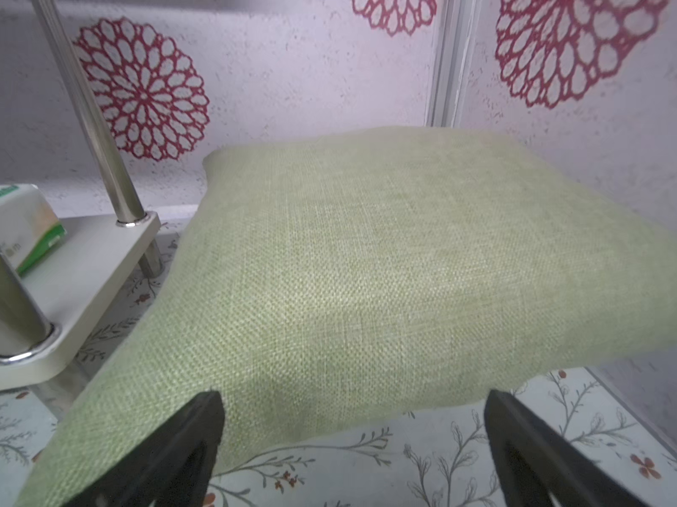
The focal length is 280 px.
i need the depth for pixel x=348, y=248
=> Looks like 15.7 cm.
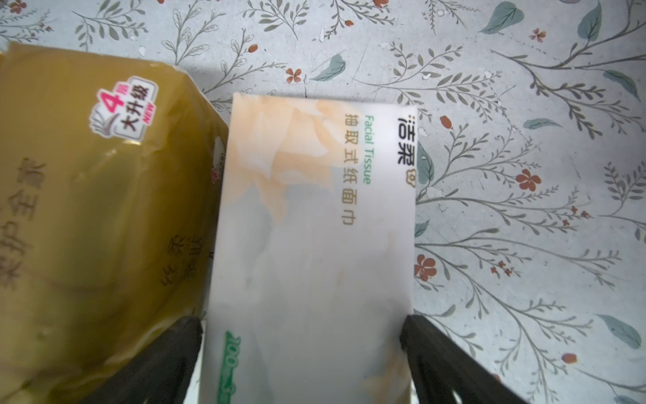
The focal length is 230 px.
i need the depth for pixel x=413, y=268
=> Looks like 9.6 cm.
